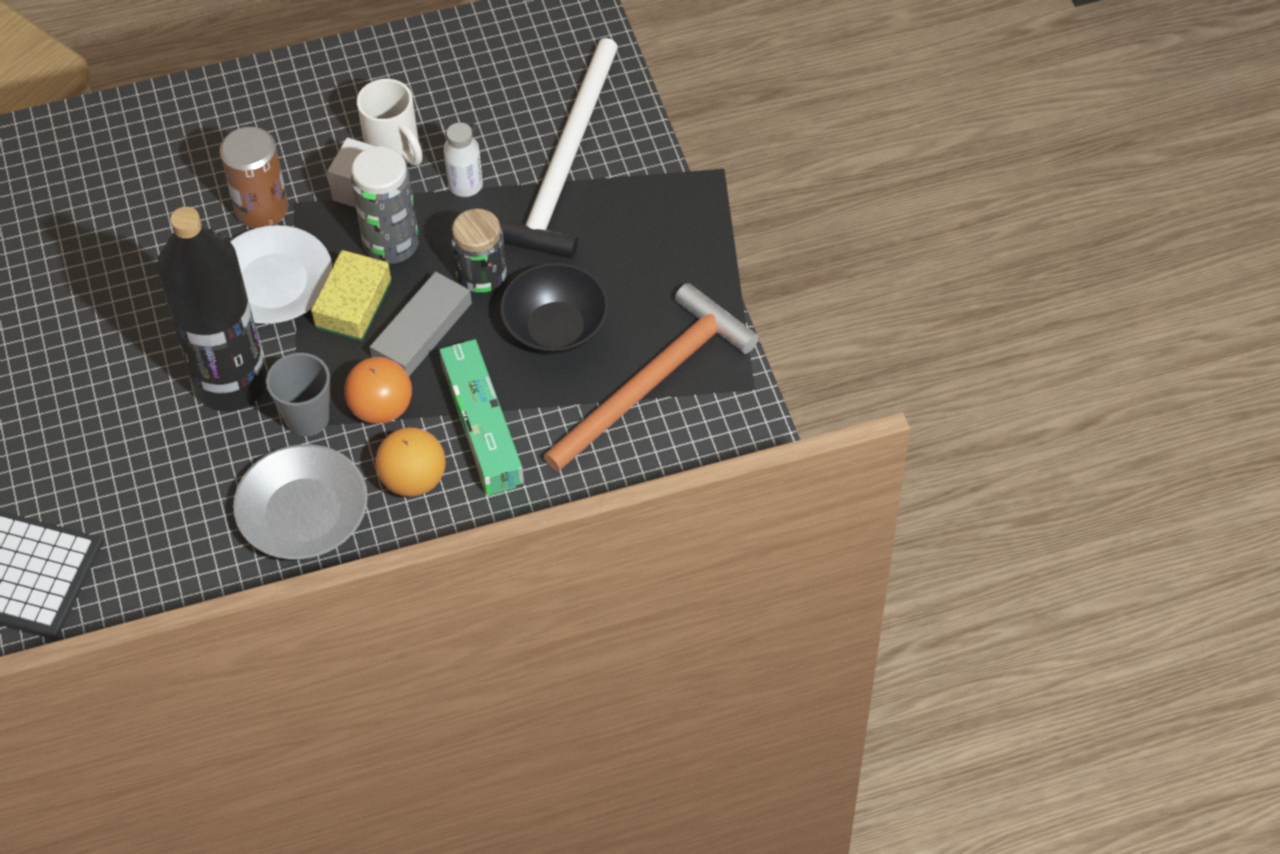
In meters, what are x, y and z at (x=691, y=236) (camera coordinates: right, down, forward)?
(0.063, -0.232, 2.967)

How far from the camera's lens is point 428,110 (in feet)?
10.114

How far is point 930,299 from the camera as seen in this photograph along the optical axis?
13.032ft

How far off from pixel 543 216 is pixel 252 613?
84.6cm

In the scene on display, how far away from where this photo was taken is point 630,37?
314.4 centimetres

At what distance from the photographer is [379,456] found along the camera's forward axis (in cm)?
273.7

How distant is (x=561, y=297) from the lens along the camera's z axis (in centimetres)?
291.0

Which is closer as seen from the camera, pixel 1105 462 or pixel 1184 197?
pixel 1105 462

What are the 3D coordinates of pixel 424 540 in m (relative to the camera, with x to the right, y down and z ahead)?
(-0.243, 0.128, 2.741)

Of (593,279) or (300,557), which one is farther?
(593,279)

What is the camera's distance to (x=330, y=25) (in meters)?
4.315

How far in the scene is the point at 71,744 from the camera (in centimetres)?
237.0

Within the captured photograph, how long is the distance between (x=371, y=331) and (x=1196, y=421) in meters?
1.524

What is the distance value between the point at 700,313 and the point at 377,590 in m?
0.718

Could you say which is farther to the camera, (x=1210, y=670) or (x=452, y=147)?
(x=1210, y=670)

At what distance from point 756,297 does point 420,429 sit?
4.334 feet

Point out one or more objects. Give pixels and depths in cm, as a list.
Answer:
- mug (389, 118): 305.1 cm
- box (481, 417): 278.2 cm

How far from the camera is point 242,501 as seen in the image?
2750 mm
